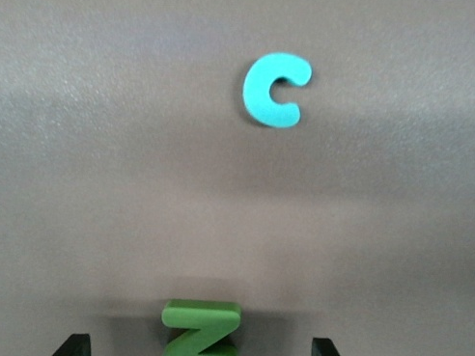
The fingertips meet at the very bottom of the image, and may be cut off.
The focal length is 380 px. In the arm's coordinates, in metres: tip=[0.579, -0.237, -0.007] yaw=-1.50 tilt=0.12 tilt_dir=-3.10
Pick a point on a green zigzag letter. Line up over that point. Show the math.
Green zigzag letter: at (195, 351)
Going straight down, the gripper lands at: (201, 354)
Error right in the image ≈ -0.001 m
Error up in the image ≈ 0.008 m
Image right, in the arm's axes = (cos(yaw), sin(yaw)) = (cos(-1.50), sin(-1.50)) = (0.071, -0.997)
Image up, in the arm's axes = (-sin(yaw), cos(yaw)) = (0.997, 0.071)
Move = error right × image right + error up × image up = -0.001 × (0.071, -0.997) + 0.008 × (0.997, 0.071) = (0.008, 0.002) m
Target = tip + move = (0.579, -0.237) + (0.008, 0.002) = (0.587, -0.235) m
Distance to move = √(0.008² + 0.002²) = 0.008 m
Lined up before the move (within 0.02 m)? 0.008 < 0.02, so yes
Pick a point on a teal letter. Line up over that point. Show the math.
Teal letter: at (274, 67)
Going straight down, the gripper lands at: (201, 354)
Error right in the image ≈ 0.029 m
Error up in the image ≈ 0.117 m
Image right, in the arm's axes = (cos(yaw), sin(yaw)) = (cos(-1.50), sin(-1.50)) = (0.071, -0.997)
Image up, in the arm's axes = (-sin(yaw), cos(yaw)) = (0.997, 0.071)
Move = error right × image right + error up × image up = 0.029 × (0.071, -0.997) + 0.117 × (0.997, 0.071) = (0.119, -0.021) m
Target = tip + move = (0.579, -0.237) + (0.119, -0.021) = (0.698, -0.258) m
Distance to move = √(0.119² + (-0.021)²) = 0.121 m
Lined up before the move (within 0.02 m)? 0.121 ≥ 0.02, so no
